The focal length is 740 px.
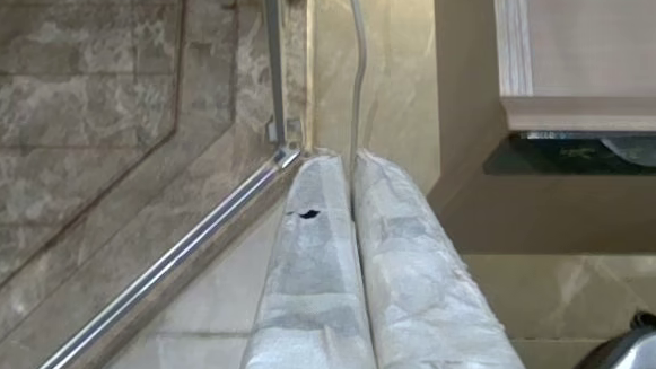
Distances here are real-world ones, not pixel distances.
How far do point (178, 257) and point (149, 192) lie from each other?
0.079 m

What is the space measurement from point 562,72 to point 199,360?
0.411m

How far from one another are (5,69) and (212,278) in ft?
1.012

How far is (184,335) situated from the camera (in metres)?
0.691

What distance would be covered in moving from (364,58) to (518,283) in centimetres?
27.8

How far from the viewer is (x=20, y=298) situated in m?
0.674

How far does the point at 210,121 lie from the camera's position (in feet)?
2.438

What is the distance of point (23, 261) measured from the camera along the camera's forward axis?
2.245 ft

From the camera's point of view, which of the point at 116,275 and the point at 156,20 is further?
the point at 156,20

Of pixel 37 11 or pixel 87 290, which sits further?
pixel 37 11

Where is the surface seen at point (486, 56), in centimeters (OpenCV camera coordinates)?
(7.9, -6.6, 39.0)

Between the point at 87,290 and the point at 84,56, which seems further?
the point at 84,56

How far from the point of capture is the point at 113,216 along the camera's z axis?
0.707 metres

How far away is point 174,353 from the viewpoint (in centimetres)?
68.5

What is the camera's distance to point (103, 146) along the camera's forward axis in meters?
0.726

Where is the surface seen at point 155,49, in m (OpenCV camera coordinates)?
(-0.185, -0.141, 0.762)

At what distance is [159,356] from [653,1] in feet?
1.656

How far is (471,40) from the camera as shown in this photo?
412 millimetres

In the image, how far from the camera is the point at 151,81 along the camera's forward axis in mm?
751

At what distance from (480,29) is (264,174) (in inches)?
13.74

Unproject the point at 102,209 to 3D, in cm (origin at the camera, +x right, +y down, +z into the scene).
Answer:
(-22.6, 2.5, 70.8)
